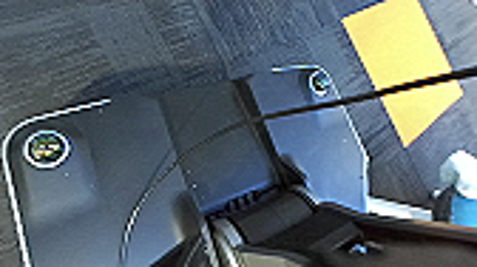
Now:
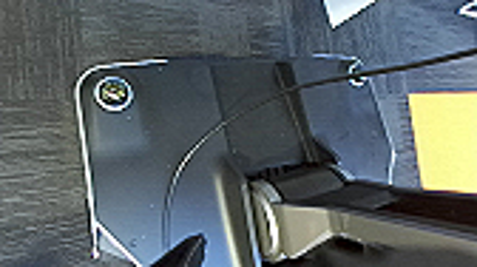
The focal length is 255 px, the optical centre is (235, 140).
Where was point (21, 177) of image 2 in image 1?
out of view
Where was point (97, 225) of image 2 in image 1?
out of view
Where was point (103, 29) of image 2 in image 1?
out of view
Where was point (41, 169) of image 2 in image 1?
out of view
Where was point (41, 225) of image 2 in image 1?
out of view
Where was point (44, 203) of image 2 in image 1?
out of view
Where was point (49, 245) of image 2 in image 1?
out of view
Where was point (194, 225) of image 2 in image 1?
out of view
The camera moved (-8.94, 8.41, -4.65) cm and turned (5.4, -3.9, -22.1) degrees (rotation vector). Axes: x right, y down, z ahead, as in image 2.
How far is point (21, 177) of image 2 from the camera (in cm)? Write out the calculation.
Match in image 1: out of view, so can't triangulate
Depth by eye ~ 56.0 cm
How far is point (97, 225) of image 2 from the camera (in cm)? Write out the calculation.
Match in image 1: out of view, so can't triangulate
Depth by eye ~ 36.0 cm
